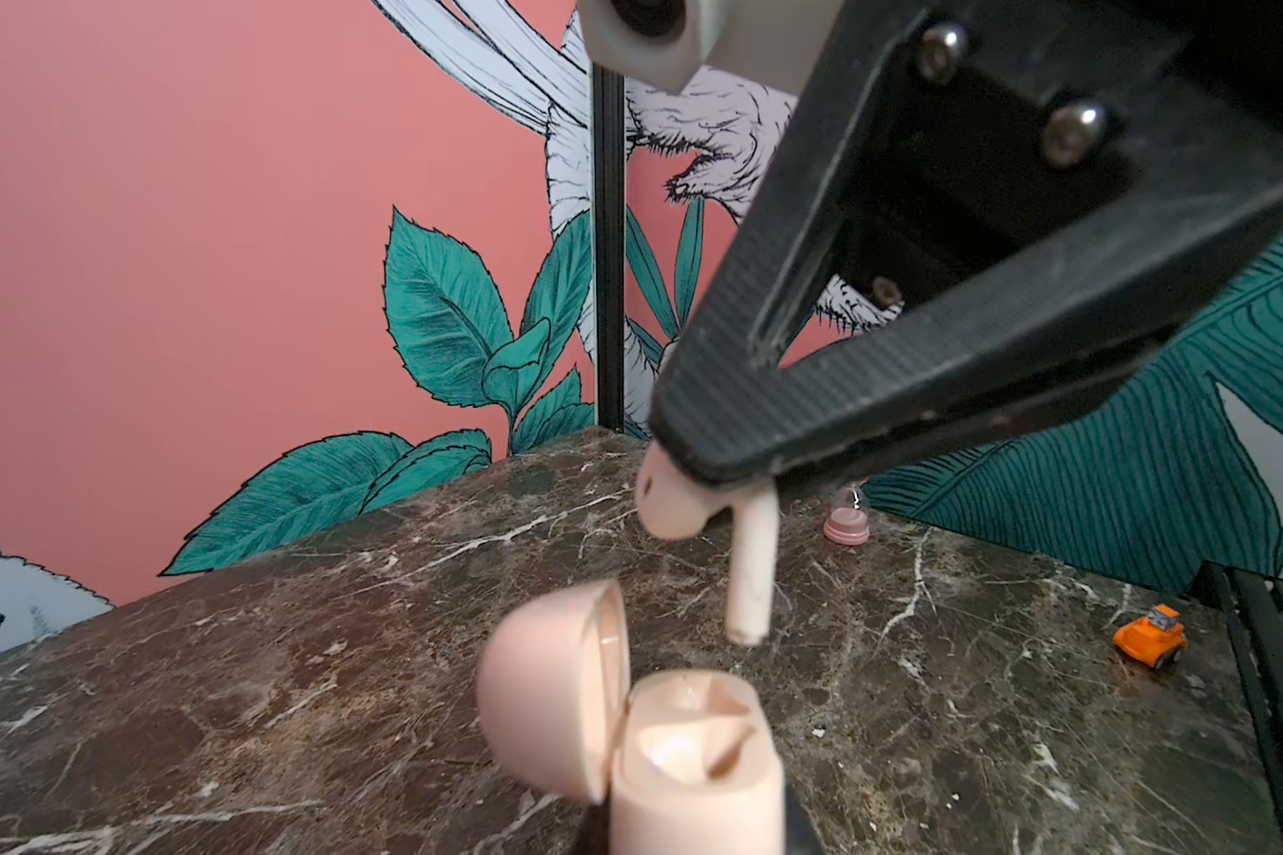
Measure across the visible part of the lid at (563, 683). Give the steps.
Actual size ≈ 1.9 cm
Opposite edges: (479, 665), (625, 696)
Size in the image = √((625 - 479)² + (696 - 665)²) = 149 px
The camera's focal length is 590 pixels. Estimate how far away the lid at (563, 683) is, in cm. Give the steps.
Distance from the camera = focal length × actual size / size in the image = 590 × 1.9 / 149 = 7.5 cm
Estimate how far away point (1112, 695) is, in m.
0.402
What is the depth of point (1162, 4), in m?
0.075
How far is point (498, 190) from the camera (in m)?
0.694
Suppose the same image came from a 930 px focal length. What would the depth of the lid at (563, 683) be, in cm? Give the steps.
Distance from the camera = focal length × actual size / size in the image = 930 × 1.9 / 149 = 11.9 cm
